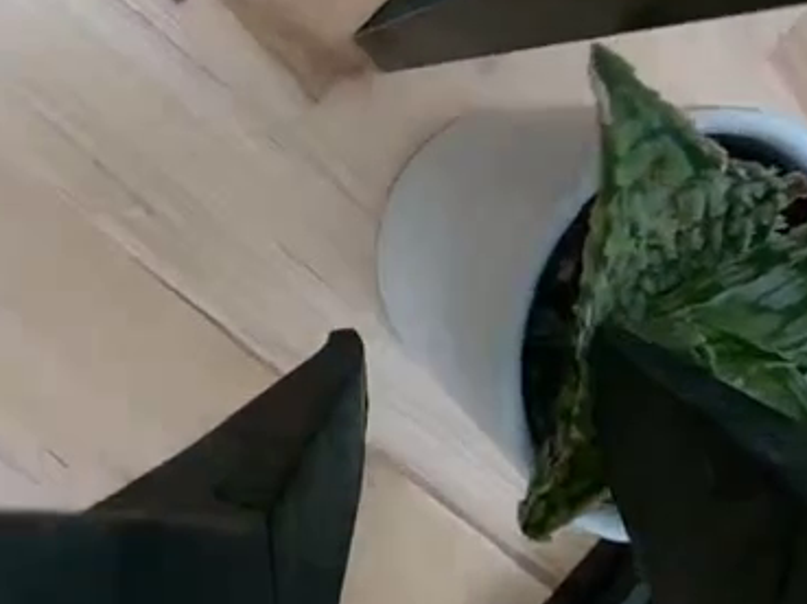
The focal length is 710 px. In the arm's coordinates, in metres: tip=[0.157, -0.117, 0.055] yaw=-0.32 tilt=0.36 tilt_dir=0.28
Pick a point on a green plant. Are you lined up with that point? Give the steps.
Green plant: pixel (735, 298)
Where the gripper would land: (412, 299)
Offset right in the image ~ 0.037 m
Offset up in the image ~ 0.009 m
Image right, in the arm's axes = (cos(yaw), sin(yaw)) = (cos(-0.32), sin(-0.32)) = (0.949, -0.315)
Image up, in the arm's axes = (-sin(yaw), cos(yaw)) = (0.315, 0.949)
Move = offset right * image right + offset up * image up = 0.037 * (0.949, -0.315) + 0.009 * (0.315, 0.949) = (0.038, -0.003) m
Goal = tip + move = (0.157, -0.117) + (0.038, -0.003) = (0.195, -0.120) m
Distance to move = sqrt(0.038**2 + (-0.003)**2) = 0.038 m
Lined up (within 0.02 m)? 0.038 >= 0.02, so no
